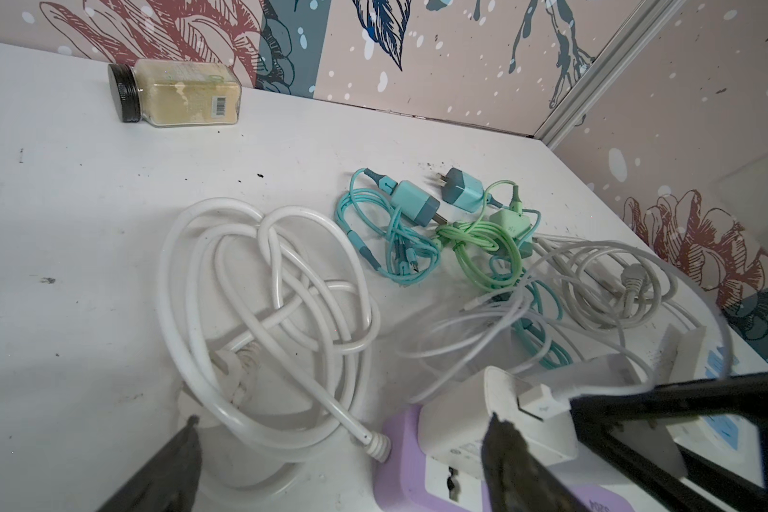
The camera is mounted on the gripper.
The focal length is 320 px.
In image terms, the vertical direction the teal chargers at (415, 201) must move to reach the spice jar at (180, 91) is up.
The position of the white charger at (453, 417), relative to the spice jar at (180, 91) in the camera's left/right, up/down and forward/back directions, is 19.7 centimetres right, 20.9 centimetres down and 13.1 centimetres back.
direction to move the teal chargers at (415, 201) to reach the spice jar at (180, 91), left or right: left
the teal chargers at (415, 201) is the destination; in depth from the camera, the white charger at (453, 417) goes farther
